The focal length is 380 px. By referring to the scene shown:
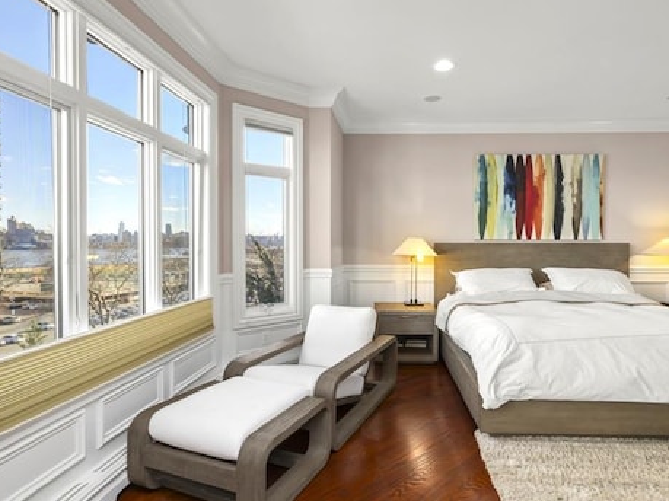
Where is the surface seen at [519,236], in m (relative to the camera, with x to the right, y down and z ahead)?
(2.22, -0.16, 4.26)

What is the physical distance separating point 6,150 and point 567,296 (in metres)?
3.99

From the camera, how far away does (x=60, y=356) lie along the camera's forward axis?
5.83ft

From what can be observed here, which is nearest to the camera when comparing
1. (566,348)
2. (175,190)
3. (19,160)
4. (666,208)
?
(19,160)

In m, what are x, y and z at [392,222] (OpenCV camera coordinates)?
(0.73, -0.34, 4.52)

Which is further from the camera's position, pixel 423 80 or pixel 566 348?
pixel 423 80

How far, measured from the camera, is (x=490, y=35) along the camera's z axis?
2563 mm

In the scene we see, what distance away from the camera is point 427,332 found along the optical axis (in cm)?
382

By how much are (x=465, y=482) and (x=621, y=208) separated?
3874 millimetres

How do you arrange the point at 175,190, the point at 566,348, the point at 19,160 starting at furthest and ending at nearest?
the point at 175,190
the point at 566,348
the point at 19,160

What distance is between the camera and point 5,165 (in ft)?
5.58

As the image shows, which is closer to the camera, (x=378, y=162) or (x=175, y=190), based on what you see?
(x=175, y=190)

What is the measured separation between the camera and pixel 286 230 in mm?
3781

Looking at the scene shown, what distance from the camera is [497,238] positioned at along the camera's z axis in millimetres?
4298

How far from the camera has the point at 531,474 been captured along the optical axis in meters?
1.91

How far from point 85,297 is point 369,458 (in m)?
1.73

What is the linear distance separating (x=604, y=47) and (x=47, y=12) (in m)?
3.41

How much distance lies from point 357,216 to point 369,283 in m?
0.82

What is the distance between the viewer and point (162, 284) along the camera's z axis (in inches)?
106

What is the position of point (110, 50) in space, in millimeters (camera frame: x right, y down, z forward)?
(-1241, -1132, 2321)

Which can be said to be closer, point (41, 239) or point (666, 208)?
point (41, 239)

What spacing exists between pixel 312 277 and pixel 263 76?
1892 mm

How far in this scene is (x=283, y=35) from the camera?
2.79 meters
